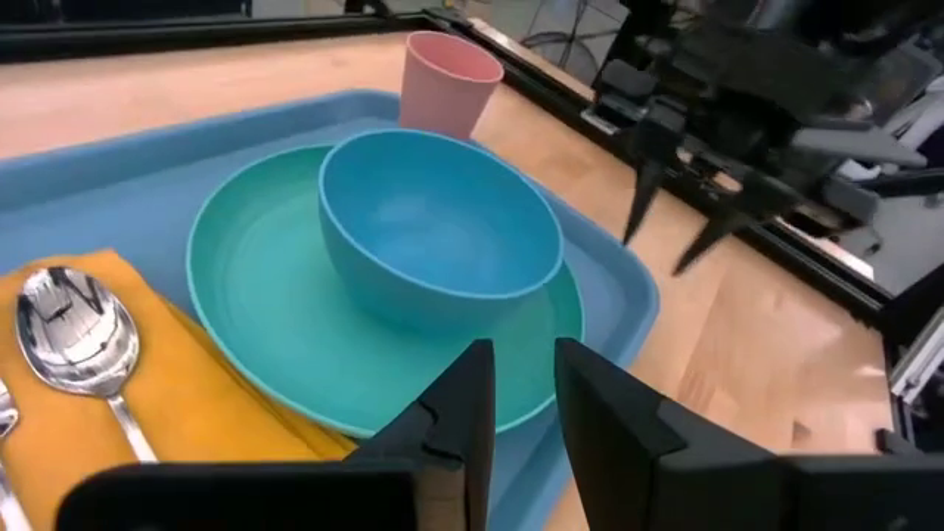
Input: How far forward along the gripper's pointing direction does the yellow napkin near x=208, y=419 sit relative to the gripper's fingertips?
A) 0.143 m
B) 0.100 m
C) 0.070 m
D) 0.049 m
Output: B)
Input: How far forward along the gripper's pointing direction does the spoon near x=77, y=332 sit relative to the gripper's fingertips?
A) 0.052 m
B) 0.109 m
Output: B)
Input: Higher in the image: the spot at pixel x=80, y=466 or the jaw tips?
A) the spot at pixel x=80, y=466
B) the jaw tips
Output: B)
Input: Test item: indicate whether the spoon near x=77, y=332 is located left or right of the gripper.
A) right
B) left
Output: B)
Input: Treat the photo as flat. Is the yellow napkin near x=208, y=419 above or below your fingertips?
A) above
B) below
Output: B)
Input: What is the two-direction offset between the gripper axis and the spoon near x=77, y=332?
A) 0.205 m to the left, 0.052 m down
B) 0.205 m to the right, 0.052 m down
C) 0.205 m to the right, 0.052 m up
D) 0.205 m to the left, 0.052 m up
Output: A)
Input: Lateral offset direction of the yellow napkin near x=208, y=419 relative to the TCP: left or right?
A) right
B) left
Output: B)
